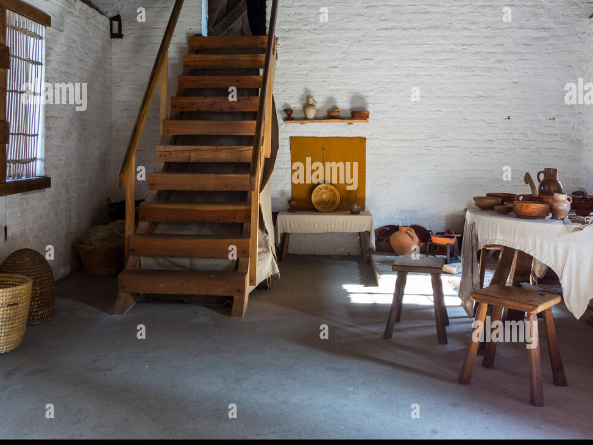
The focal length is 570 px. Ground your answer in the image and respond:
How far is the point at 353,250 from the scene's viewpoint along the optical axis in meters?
7.74

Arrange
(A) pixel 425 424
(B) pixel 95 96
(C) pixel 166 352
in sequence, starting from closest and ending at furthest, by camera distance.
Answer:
(A) pixel 425 424 → (C) pixel 166 352 → (B) pixel 95 96

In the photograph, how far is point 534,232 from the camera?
3.44m

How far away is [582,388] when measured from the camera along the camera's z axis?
3335 mm

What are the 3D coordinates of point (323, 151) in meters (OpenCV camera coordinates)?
(0.36, -0.96, 7.67)

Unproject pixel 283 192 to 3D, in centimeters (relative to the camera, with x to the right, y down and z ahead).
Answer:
(-17, -41, 773)

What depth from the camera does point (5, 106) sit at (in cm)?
511

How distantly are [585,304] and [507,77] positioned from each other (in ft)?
15.8

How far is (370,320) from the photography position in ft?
15.4

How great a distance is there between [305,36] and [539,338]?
494cm

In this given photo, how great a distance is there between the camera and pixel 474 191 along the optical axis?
24.8ft

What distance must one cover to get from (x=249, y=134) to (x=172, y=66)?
2.12m

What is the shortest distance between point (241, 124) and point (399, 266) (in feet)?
7.71

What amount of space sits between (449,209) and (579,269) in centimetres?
433

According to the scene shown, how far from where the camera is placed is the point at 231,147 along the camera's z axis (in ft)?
18.0

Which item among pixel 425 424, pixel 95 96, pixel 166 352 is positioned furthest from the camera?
pixel 95 96

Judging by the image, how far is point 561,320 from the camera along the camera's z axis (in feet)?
15.4

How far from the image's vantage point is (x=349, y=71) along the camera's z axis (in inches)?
297

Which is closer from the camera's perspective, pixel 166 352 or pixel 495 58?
pixel 166 352

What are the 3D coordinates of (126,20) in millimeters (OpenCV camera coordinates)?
(-2155, -2567, 7304)

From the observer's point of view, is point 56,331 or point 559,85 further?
point 559,85
